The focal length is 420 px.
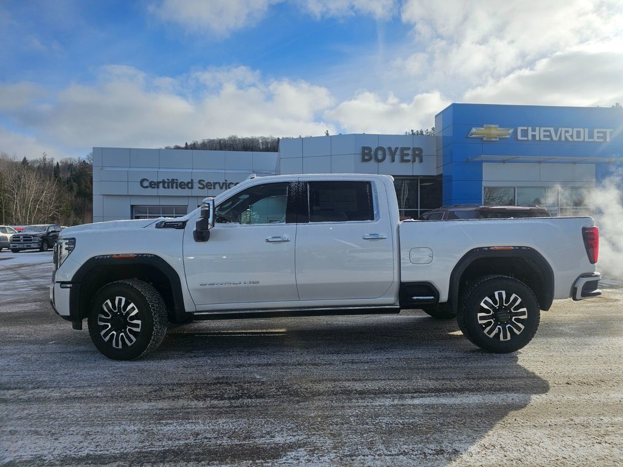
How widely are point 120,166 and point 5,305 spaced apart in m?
25.0

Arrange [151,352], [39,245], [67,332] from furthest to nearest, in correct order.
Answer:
[39,245]
[67,332]
[151,352]

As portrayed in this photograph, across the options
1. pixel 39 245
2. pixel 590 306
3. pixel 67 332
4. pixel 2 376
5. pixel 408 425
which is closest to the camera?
pixel 408 425

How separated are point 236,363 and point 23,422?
6.58ft

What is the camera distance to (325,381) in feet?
13.6

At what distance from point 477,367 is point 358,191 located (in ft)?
7.76

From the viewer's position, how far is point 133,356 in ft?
15.5

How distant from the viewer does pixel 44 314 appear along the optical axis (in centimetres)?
759

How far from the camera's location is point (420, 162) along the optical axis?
24.0m

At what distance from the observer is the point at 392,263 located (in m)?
4.80

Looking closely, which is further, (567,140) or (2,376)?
(567,140)

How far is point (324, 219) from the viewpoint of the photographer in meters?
4.89

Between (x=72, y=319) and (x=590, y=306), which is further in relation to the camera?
(x=590, y=306)

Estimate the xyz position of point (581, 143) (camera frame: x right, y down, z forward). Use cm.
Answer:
(1452, -485, 2256)

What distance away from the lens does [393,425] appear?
3260 millimetres

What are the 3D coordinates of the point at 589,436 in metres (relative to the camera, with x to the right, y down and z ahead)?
(2.05, 1.49, 3.09)

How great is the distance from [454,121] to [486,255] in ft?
62.6

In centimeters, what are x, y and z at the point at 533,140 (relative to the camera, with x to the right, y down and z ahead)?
(1184, -495, 2244)

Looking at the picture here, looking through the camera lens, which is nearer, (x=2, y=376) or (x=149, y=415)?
(x=149, y=415)

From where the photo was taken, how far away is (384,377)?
425cm

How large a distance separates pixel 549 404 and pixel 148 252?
4.22 meters

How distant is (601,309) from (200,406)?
7362 millimetres

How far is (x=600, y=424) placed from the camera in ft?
10.7
